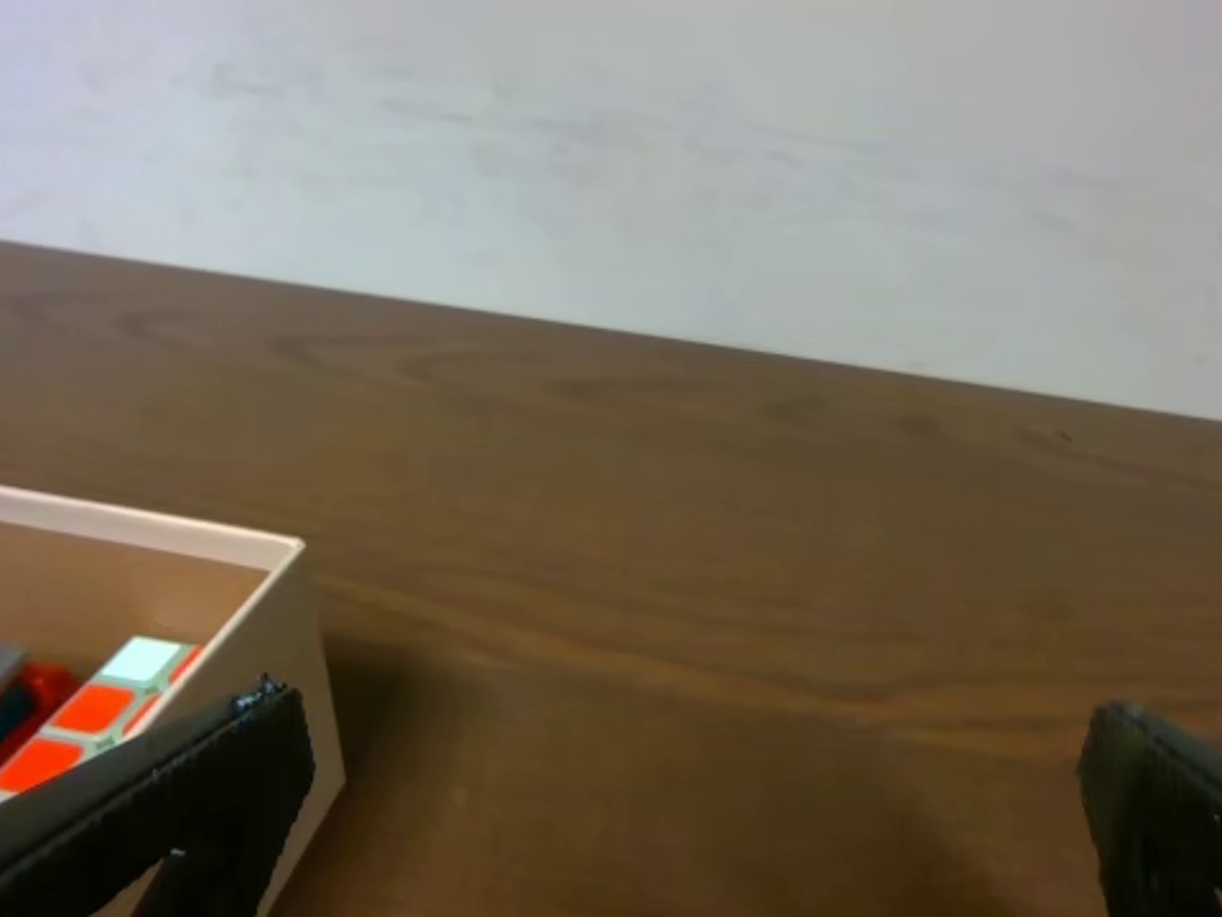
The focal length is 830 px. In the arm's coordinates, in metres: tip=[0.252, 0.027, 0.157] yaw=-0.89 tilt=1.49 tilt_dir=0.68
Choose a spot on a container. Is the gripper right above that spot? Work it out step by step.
Container: pixel (296, 638)
Spot straight below the gripper: below the picture
Offset right in the picture ≈ -0.104 m
Offset up in the picture ≈ 0.106 m
Picture right, in the arm's axes = (cos(yaw), sin(yaw)) = (cos(-0.89), sin(-0.89)) = (0.629, -0.777)
Picture up, in the arm's axes = (-sin(yaw), cos(yaw)) = (0.777, 0.629)
Move = offset right × picture right + offset up × picture up = -0.104 × (0.629, -0.777) + 0.106 × (0.777, 0.629) = (0.017, 0.147) m
Target = tip + move = (0.252, 0.027) + (0.017, 0.147) = (0.269, 0.174) m
Length of the move = √(0.017² + 0.147²) = 0.148 m
Lined up (within 0.02 m)? 0.148 ≥ 0.02, so no
